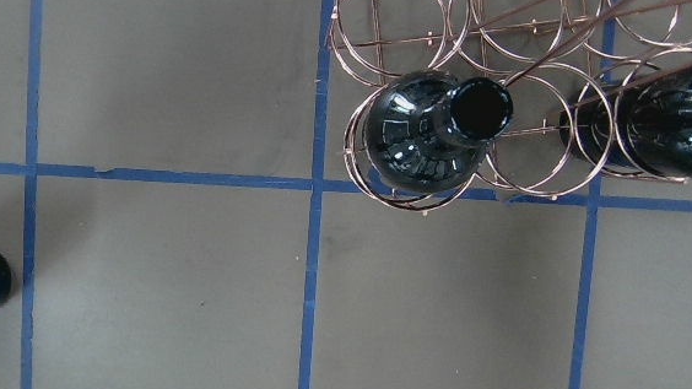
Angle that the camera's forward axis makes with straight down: 6°
